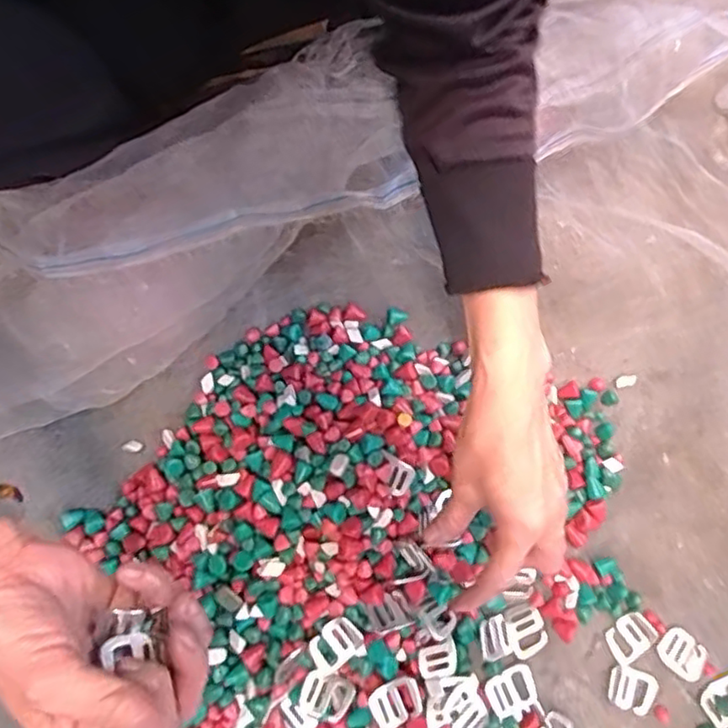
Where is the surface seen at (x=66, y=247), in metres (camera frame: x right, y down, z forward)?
(-0.180, -0.072, 0.409)

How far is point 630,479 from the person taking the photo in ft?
1.559

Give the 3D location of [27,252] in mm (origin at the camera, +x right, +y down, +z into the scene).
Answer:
(-208, -70, 420)

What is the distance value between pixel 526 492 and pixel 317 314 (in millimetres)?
232

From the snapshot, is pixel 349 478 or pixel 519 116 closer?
pixel 519 116

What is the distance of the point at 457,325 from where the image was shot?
1.653 feet

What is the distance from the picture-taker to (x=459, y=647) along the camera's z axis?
441mm

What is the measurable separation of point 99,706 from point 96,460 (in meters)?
0.253

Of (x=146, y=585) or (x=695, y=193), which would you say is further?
(x=695, y=193)

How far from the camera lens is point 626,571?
0.454 meters

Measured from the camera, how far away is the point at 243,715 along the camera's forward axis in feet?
1.456

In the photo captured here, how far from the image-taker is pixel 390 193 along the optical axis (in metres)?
0.439

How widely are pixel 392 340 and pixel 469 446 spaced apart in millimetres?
162

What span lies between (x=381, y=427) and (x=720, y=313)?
0.930ft

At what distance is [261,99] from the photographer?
0.386 m

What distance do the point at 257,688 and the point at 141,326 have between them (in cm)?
25.3

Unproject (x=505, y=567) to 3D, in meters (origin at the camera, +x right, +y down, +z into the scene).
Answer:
(0.080, 0.114, 0.363)

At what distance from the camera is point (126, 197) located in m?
0.400

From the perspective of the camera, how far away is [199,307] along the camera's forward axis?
474mm

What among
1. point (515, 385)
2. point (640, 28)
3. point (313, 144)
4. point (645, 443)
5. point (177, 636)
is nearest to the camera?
point (177, 636)

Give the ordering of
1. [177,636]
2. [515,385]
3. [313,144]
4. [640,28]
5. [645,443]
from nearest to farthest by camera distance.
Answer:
1. [177,636]
2. [515,385]
3. [313,144]
4. [640,28]
5. [645,443]

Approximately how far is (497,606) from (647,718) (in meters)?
0.124

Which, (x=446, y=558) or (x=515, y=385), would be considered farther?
(x=446, y=558)
